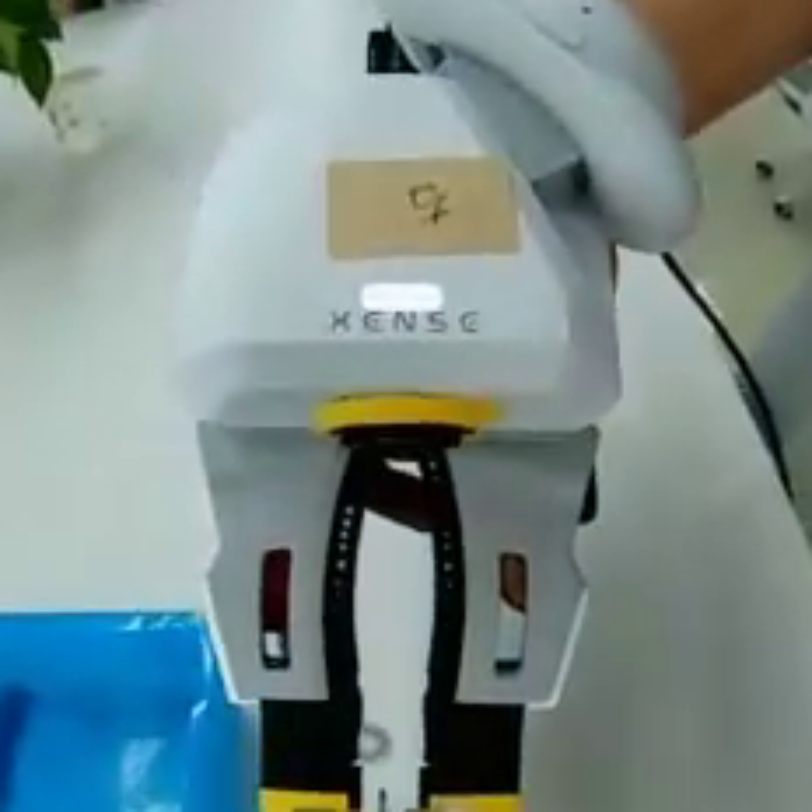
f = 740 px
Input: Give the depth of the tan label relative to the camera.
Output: 9.1 cm
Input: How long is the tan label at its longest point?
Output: 2.5 cm
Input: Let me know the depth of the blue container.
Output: 26.2 cm
